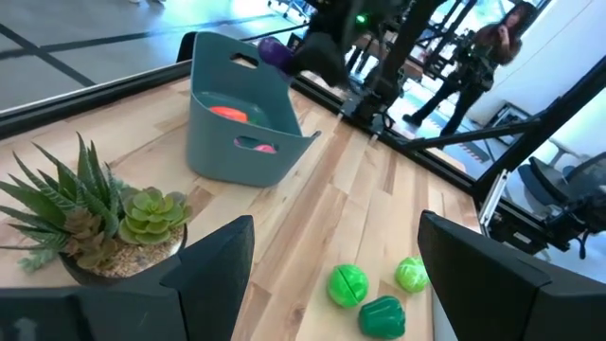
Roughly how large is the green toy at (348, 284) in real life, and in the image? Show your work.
True size ≈ 5.0 cm
Edges: (348, 264), (348, 307)
Size in pixels = 307 - 264 = 43 px
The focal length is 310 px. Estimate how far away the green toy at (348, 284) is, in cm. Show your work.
Depth = focal length * true size / size in pixels = 310 * 5.0 / 43 = 36.0 cm
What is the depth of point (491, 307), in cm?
6.9
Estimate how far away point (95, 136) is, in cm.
41.1
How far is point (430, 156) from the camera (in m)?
0.85
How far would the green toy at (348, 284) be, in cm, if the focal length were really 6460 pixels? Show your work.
Depth = focal length * true size / size in pixels = 6460 * 5.0 / 43 = 751.2 cm
